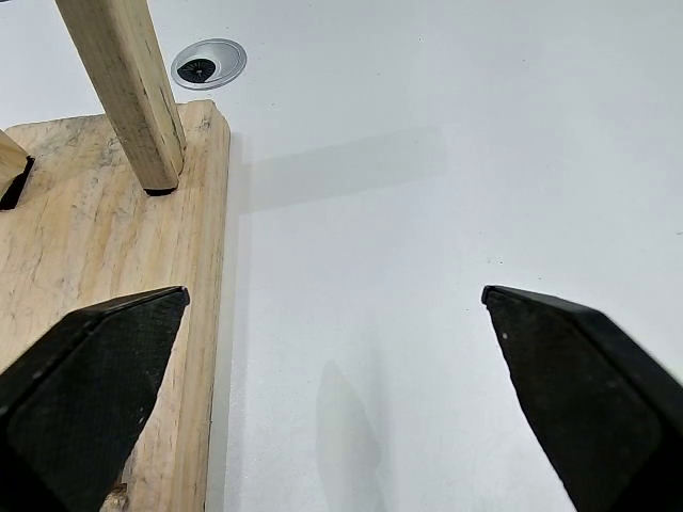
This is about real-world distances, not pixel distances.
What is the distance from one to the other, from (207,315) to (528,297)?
0.14m

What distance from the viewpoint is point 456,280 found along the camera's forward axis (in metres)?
0.17

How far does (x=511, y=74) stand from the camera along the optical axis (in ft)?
0.76

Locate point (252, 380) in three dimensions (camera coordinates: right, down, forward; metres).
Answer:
(-0.042, 0.050, 0.158)

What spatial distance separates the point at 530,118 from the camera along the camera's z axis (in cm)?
21.4

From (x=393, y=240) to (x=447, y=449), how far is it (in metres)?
0.11

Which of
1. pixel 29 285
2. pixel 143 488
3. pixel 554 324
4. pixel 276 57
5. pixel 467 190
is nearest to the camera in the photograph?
pixel 554 324

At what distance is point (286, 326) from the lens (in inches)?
6.62

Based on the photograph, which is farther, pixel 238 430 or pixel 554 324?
pixel 238 430

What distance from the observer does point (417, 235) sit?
186mm

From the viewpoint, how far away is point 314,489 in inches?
5.51

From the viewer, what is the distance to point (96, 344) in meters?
0.06

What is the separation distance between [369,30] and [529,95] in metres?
0.13

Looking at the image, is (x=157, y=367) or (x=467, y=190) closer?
(x=157, y=367)

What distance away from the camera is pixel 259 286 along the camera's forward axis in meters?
0.18

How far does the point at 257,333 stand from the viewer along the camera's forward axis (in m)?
0.17

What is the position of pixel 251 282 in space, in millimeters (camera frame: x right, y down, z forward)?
(-48, 3, 178)

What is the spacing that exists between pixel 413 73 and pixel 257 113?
117 mm

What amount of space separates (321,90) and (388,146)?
71mm

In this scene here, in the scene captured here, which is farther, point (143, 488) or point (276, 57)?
point (276, 57)

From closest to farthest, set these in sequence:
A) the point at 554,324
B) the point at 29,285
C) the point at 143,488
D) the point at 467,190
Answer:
the point at 554,324 → the point at 143,488 → the point at 29,285 → the point at 467,190

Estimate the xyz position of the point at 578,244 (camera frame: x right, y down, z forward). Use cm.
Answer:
(13.2, -1.8, 17.9)

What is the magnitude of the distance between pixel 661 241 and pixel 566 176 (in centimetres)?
6.1
